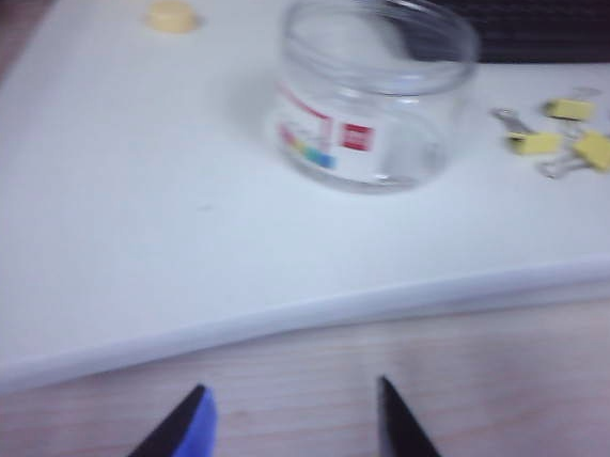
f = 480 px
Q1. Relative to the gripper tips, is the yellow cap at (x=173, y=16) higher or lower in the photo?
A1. higher

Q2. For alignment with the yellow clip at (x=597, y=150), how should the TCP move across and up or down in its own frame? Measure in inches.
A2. right by 6.2 inches / down by 1.3 inches

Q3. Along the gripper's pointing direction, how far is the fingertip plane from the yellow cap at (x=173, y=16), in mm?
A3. 308 millimetres

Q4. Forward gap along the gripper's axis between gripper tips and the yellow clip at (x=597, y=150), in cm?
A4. 20.3 centimetres

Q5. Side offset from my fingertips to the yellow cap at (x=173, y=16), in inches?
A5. left by 4.6 inches

